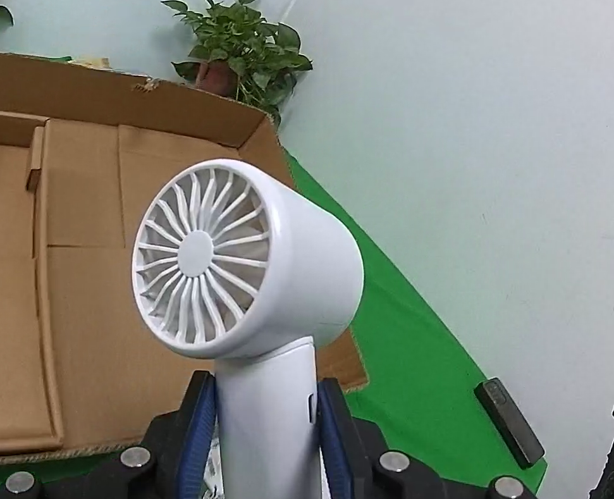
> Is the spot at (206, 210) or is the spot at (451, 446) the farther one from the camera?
the spot at (451, 446)
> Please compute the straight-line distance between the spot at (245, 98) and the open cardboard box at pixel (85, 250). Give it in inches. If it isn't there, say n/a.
~32.9 in
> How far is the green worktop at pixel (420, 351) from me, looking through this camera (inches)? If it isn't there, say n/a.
~21.9 in
